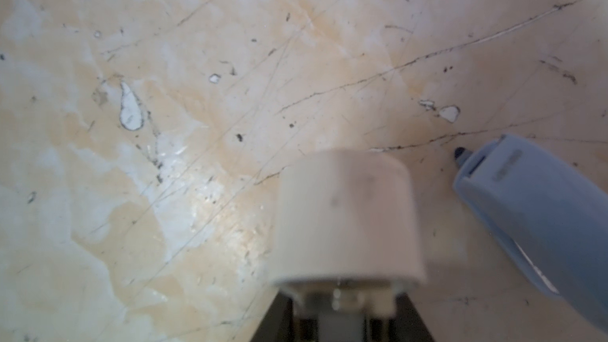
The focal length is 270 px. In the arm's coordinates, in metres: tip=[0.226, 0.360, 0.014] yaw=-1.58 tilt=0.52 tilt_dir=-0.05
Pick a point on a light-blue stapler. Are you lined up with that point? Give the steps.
Light-blue stapler: at (585, 238)
Where the gripper would land: (333, 285)
Error right in the picture ≈ 0.063 m
Error up in the picture ≈ 0.026 m
Picture right, in the arm's axes = (cos(yaw), sin(yaw)) = (cos(-1.58), sin(-1.58)) = (-0.009, -1.000)
Picture up, in the arm's axes = (-sin(yaw), cos(yaw)) = (1.000, -0.009)
Move = error right · picture right + error up · picture up = 0.063 · (-0.009, -1.000) + 0.026 · (1.000, -0.009) = (0.025, -0.063) m
New position = tip + move = (0.226, 0.360) + (0.025, -0.063) = (0.251, 0.297) m
Distance to move = √(0.025² + (-0.063)²) = 0.068 m
Lined up (within 0.02 m)? 0.068 ≥ 0.02, so no
